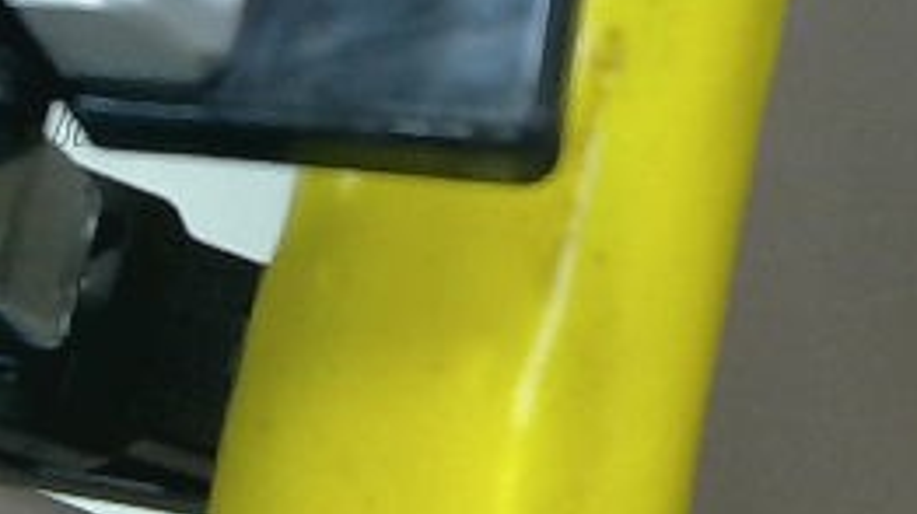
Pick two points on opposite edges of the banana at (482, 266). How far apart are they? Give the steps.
Real size ≈ 3.9 cm
Endpoints: (288, 237), (721, 302)
Size in pixels = √((721 − 288)² + (302 − 237)²) = 438 px
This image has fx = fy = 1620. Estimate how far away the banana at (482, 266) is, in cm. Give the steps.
Depth = focal length × real size / size in pixels = 1620 × 3.9 / 438 = 14.4 cm
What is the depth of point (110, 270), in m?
0.230
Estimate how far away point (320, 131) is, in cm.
12.8
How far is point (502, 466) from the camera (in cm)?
13.0
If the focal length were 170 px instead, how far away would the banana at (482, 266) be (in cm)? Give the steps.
Depth = focal length × real size / size in pixels = 170 × 3.9 / 438 = 1.5 cm
